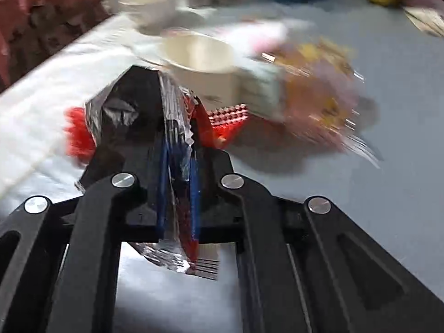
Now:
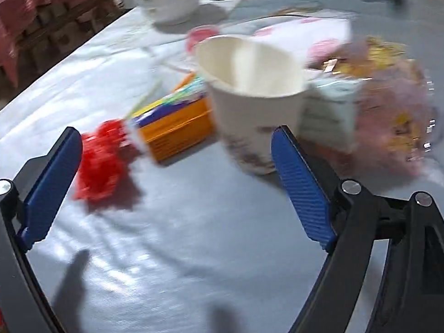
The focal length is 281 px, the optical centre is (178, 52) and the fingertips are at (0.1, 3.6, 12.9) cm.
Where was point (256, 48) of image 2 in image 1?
[207, 41]
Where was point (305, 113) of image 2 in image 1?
[241, 90]
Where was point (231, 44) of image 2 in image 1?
[189, 39]
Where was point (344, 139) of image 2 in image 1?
[270, 110]
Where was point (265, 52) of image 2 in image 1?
[213, 43]
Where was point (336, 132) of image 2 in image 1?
[264, 105]
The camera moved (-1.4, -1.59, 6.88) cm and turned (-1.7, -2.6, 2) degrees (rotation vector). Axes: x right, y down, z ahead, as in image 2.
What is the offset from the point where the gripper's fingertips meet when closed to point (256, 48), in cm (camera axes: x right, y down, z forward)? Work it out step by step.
Match in image 1: (207, 41)
Lens distortion: small
With the camera's turn undone = (207, 41) rotated by (1.7, 2.6, -2) degrees = (219, 31)
Parallax in x = 219 - 256 = -37 px
Pixels from centre = 219 - 178 = 41 px
Depth = (focal length * move right - pixels from centre * move ahead) / parallax = (281 * (-1.4) - 41 * 6.88) / (-37) = (-393.4 - 282.08) / (-37) = -675.48 / (-37) = 18.3 cm
Right of the camera ≈ 5.2 cm
Down from the camera ≈ -0.3 cm
From the fingertips = (right, down, depth) - fingertips = (5.2, -0.3, 18.3) - (0.1, 3.6, 12.9) = (5.1, -3.9, 5.4) cm
Between the fingers? no
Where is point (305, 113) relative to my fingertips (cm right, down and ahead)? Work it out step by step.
Match in image 1: (241, 90)
Lens distortion: too large to triangulate
Estimated depth ≈ 14.6 cm
Right of the camera ≈ 7.3 cm
Down from the camera ≈ 3.5 cm
From the fingertips = (right, down, depth) - fingertips = (7.3, 3.5, 14.6) - (0.1, 3.6, 12.9) = (7.2, -0.1, 1.7) cm
Between the fingers? no
